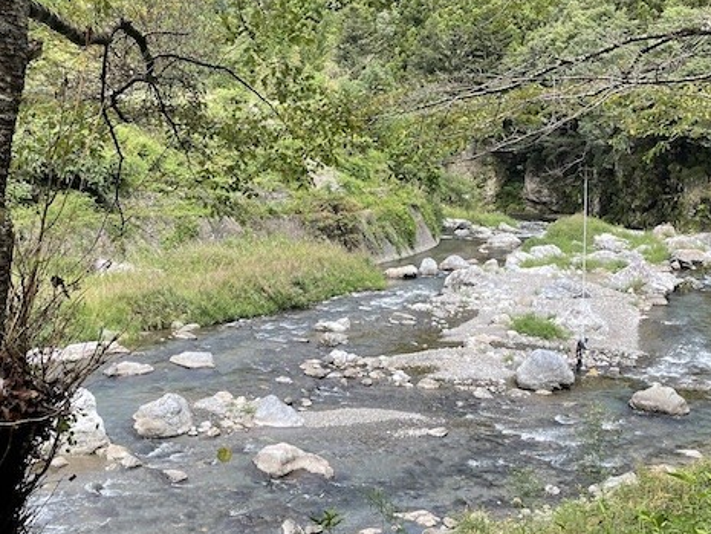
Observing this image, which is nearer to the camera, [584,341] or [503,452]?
[503,452]

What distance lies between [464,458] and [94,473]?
14.5ft

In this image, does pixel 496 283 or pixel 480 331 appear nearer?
pixel 480 331

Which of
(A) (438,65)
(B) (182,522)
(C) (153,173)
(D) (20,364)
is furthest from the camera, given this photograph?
(A) (438,65)

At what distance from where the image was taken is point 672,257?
2390 centimetres

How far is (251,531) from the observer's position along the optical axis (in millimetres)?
6856

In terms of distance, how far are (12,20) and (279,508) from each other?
5909 mm

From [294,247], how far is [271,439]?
11.4 metres

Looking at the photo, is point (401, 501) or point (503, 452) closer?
point (401, 501)

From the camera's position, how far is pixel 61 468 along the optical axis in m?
8.00

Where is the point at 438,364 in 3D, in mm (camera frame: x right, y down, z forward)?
(1477, 1760, 12628)

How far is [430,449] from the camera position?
9.05 metres

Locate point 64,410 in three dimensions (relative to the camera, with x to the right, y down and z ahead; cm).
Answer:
(-115, 57, 279)

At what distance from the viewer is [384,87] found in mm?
4747

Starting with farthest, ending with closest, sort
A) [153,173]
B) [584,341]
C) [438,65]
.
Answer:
[584,341], [438,65], [153,173]

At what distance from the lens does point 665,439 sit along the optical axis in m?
9.18

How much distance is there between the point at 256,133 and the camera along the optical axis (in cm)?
375

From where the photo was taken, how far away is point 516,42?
32.9ft

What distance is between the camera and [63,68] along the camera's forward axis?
420 centimetres

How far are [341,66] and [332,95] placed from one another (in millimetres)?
29211

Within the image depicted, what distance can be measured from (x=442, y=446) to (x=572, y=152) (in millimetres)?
26601

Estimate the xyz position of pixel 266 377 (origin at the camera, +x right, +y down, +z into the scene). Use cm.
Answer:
(-149, 186, 1188)

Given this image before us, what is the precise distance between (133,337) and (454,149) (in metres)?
10.7
